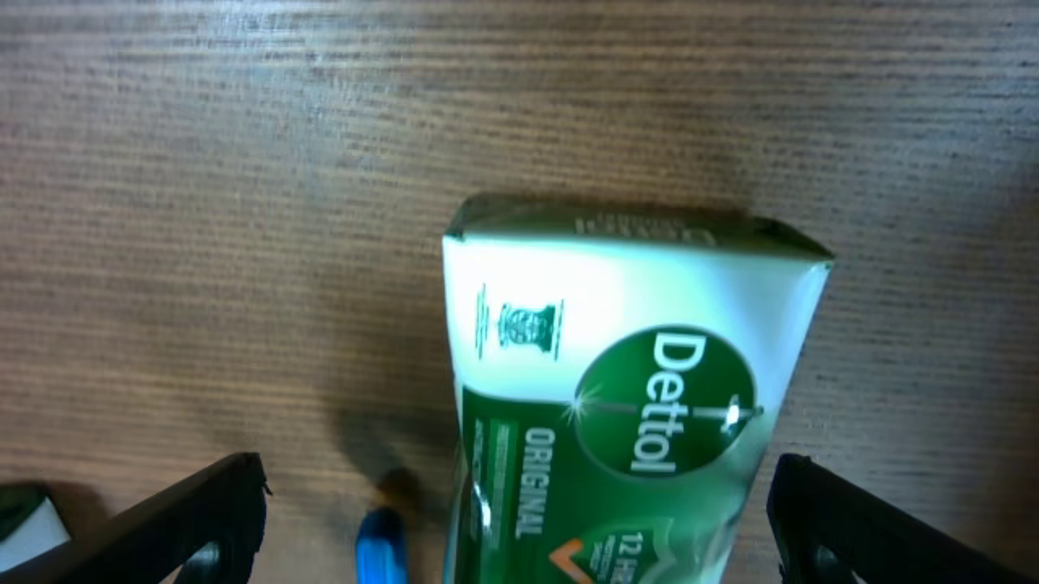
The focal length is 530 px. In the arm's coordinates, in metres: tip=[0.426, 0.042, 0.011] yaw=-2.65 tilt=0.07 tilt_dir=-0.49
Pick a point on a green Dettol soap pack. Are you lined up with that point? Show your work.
Green Dettol soap pack: at (629, 313)
Spot straight below the gripper: (514, 479)
Offset right in the image ≈ 0.016 m
Offset up in the image ≈ 0.036 m
Image right, in the arm's axes = (cos(yaw), sin(yaw)) = (cos(-2.65), sin(-2.65)) = (-0.882, -0.472)
Image up, in the arm's axes = (-sin(yaw), cos(yaw)) = (0.472, -0.882)
Move = offset right × image right + offset up × image up = 0.016 × (-0.882, -0.472) + 0.036 × (0.472, -0.882) = (0.003, -0.039) m
Target = tip + move = (0.426, 0.042) + (0.003, -0.039) = (0.429, 0.003) m
Length of the move = √(0.003² + (-0.039)²) = 0.039 m
Lined up (within 0.02 m)? 0.039 ≥ 0.02, so no
